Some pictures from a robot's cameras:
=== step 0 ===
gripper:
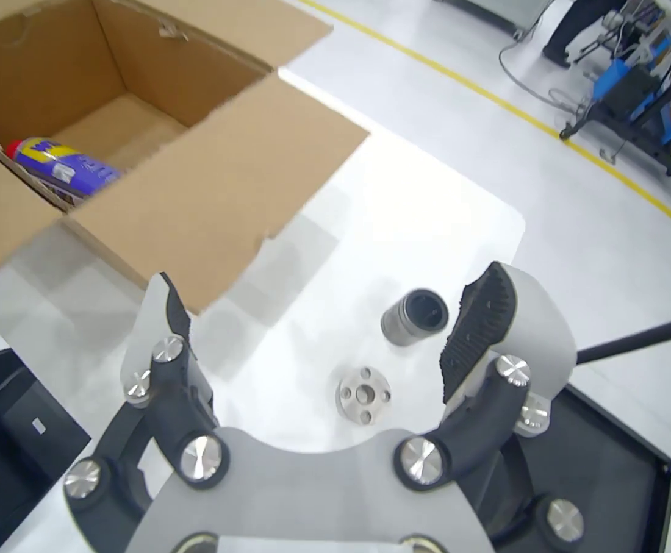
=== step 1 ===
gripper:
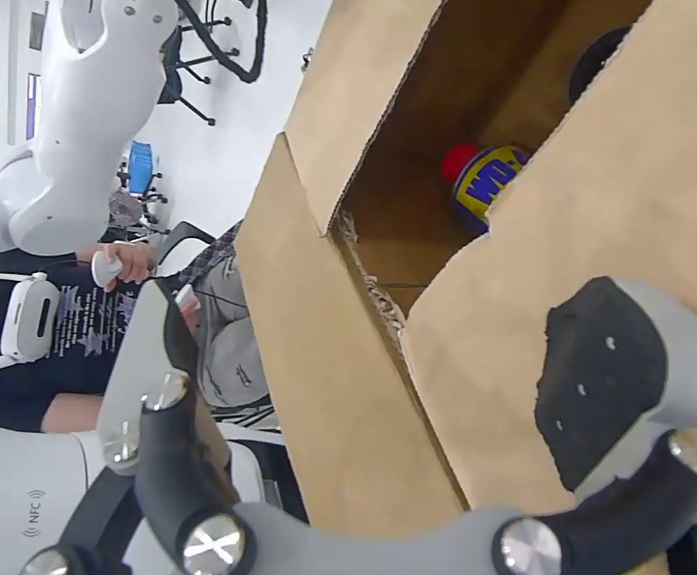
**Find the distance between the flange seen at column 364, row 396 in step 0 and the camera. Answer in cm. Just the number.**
32.1

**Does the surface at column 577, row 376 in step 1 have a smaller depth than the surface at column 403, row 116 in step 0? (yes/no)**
yes

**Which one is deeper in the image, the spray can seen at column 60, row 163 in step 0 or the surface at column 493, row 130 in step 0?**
surface at column 493, row 130 in step 0

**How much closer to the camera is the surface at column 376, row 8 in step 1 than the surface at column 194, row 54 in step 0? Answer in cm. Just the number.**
11.4

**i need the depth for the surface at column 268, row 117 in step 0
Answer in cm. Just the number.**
25.6

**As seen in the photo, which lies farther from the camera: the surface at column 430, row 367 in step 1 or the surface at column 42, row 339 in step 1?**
surface at column 42, row 339 in step 1

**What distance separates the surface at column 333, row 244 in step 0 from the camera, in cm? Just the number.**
40.2

